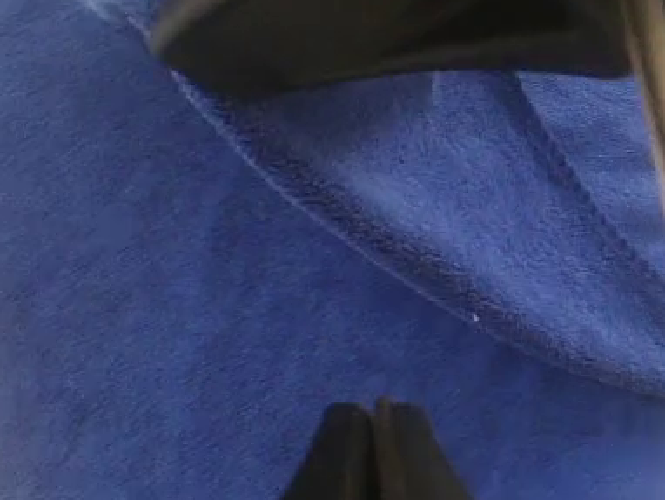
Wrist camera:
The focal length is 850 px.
What's the depth to the spot at pixel <582, 452>?
A. 146 millimetres
B. 505 millimetres
C. 272 millimetres
C.
How far is the spot at pixel <9, 157> from where the picture was taken?
A. 587 millimetres
B. 57 millimetres
C. 124 millimetres
D. 270 millimetres
D.
how far away is the spot at pixel <336, 302> from the camera in this shot
A. 274 millimetres
B. 64 millimetres
C. 132 millimetres
A.
Quick sanity check: the spot at pixel <162, 481> more than 200 millimetres out from the camera?
A. Yes
B. No
A.
Distance, the spot at pixel <582, 452> to the spot at pixel <162, 481>?
A. 130 millimetres
B. 67 millimetres
A.
Please verify whether the lens is less than 500 millimetres from the spot at pixel <98, 392>.
A. Yes
B. No
A.
distance from camera to the spot at pixel <631, 385>?
A. 446 millimetres
B. 175 millimetres
C. 279 millimetres
D. 713 millimetres
C.
